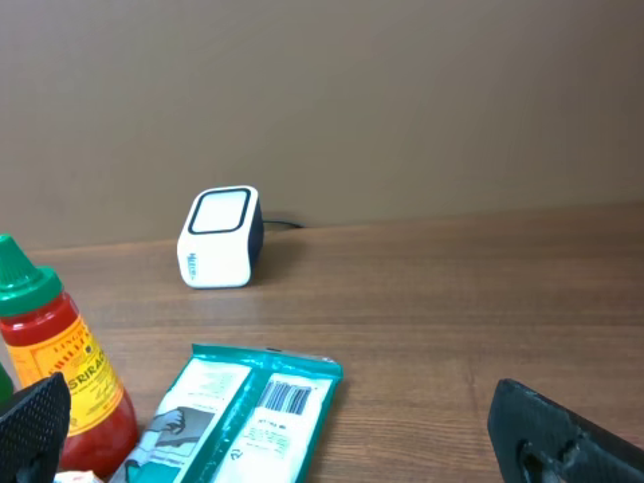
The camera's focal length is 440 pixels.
Operator: teleop check: sideways distance from claw to the pale green packet? Reply in plain English.
Robot: 3.4 centimetres to the left, roughly.
Operator: How far do I shift left or right to line up with the bottle at (50, 341)? Reply in plain English.
Robot: Should be 14.1 centimetres to the left.
Operator: Find the distance between the pale green packet and the camera. Reply in plain English.
Robot: That's 30.0 centimetres.
Operator: Please report the up or down distance, in the wrist camera image, between the gripper's pointing line and the pale green packet. Reply in plain English.
Robot: It's 17.4 centimetres down.
Operator: Along the approach axis only, how far from the fingertips to the bottle at (50, 341)? Reply in plain English.
Robot: Around 14.1 centimetres forward.
